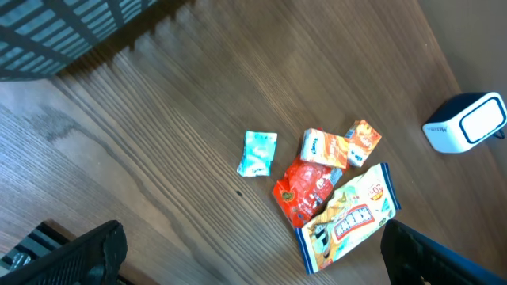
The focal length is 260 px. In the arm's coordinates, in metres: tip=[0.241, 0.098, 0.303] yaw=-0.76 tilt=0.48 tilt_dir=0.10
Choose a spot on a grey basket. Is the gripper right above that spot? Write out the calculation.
Grey basket: pixel (51, 28)
Going straight down, the gripper lands at: (186, 144)
Gap right in the image ≈ -0.115 m
Gap up in the image ≈ 0.112 m
Image right, in the arm's axes = (cos(yaw), sin(yaw)) = (cos(-0.76), sin(-0.76)) = (0.725, -0.689)
Image up, in the arm's axes = (-sin(yaw), cos(yaw)) = (0.689, 0.725)
Move = gap right · image right + gap up · image up = -0.115 · (0.725, -0.689) + 0.112 · (0.689, 0.725) = (-0.006, 0.160) m
Goal = tip + move = (0.241, 0.098) + (-0.006, 0.160) = (0.235, 0.258) m
Length of the move = √((-0.006)² + 0.160²) = 0.160 m
Lined up (within 0.02 m)? 0.160 ≥ 0.02, so no
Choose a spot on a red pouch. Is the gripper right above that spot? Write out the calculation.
Red pouch: pixel (302, 191)
Going straight down, the gripper lands at: (186, 144)
Gap right in the image ≈ 0.184 m
Gap up in the image ≈ -0.079 m
Image right, in the arm's axes = (cos(yaw), sin(yaw)) = (cos(-0.76), sin(-0.76)) = (0.725, -0.689)
Image up, in the arm's axes = (-sin(yaw), cos(yaw)) = (0.689, 0.725)
Move = gap right · image right + gap up · image up = 0.184 · (0.725, -0.689) + (-0.079) · (0.689, 0.725) = (0.079, -0.184) m
Goal = tip + move = (0.241, 0.098) + (0.079, -0.184) = (0.320, -0.086) m
Length of the move = √(0.079² + (-0.184)²) = 0.200 m
Lined up (within 0.02 m)? 0.200 ≥ 0.02, so no
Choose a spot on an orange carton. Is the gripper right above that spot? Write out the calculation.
Orange carton: pixel (363, 137)
Going straight down, the gripper lands at: (186, 144)
Gap right in the image ≈ 0.311 m
Gap up in the image ≈ 0.010 m
Image right, in the arm's axes = (cos(yaw), sin(yaw)) = (cos(-0.76), sin(-0.76)) = (0.725, -0.689)
Image up, in the arm's axes = (-sin(yaw), cos(yaw)) = (0.689, 0.725)
Move = gap right · image right + gap up · image up = 0.311 · (0.725, -0.689) + 0.010 · (0.689, 0.725) = (0.232, -0.207) m
Goal = tip + move = (0.241, 0.098) + (0.232, -0.207) = (0.473, -0.109) m
Length of the move = √(0.232² + (-0.207)²) = 0.311 m
Lined up (within 0.02 m)? 0.311 ≥ 0.02, so no
